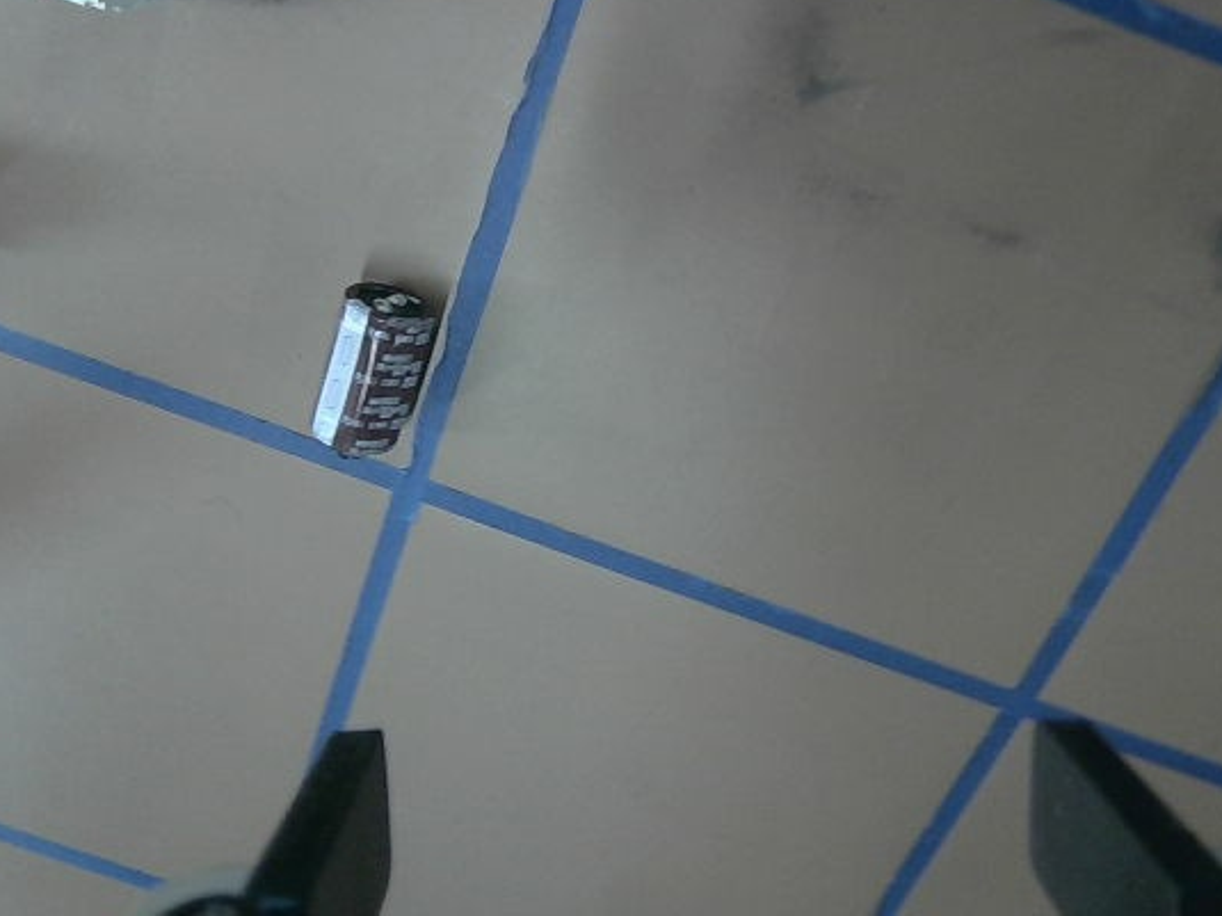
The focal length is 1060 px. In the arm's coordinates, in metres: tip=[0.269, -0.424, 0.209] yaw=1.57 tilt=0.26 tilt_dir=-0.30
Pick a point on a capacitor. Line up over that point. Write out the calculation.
Capacitor: pixel (387, 323)
Spot straight below the gripper: (702, 328)
Error right in the picture ≈ -0.099 m
Error up in the picture ≈ 0.010 m
Picture right, in the arm's axes = (cos(yaw), sin(yaw)) = (cos(1.57), sin(1.57)) = (0.001, 1.000)
Picture up, in the arm's axes = (-sin(yaw), cos(yaw)) = (-1.000, 0.001)
Move = error right × picture right + error up × picture up = -0.099 × (0.001, 1.000) + 0.010 × (-1.000, 0.001) = (-0.010, -0.099) m
Target = tip + move = (0.269, -0.424) + (-0.010, -0.099) = (0.259, -0.523) m
Distance to move = √((-0.010)² + (-0.099)²) = 0.100 m
Lined up to begin with (within 0.02 m)? 0.100 ≥ 0.02, so no
